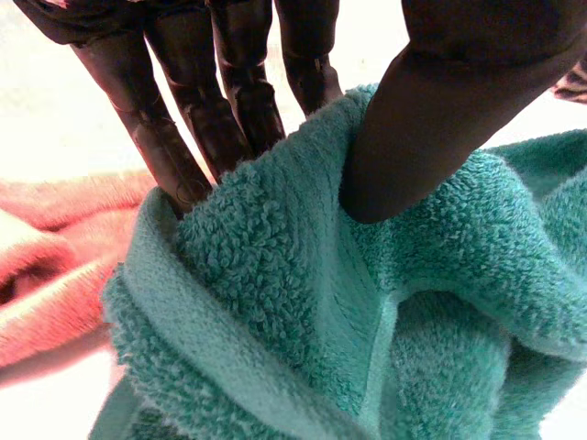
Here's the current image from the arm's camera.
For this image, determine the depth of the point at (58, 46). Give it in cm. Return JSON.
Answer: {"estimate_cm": 52.3}
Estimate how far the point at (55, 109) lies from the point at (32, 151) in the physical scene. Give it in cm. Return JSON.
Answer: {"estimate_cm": 7.8}
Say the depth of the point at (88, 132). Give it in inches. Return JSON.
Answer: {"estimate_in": 23.1}
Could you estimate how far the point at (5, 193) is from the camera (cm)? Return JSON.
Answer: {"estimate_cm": 25.9}
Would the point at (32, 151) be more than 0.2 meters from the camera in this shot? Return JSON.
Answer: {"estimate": true}
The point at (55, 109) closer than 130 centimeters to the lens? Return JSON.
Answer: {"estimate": true}
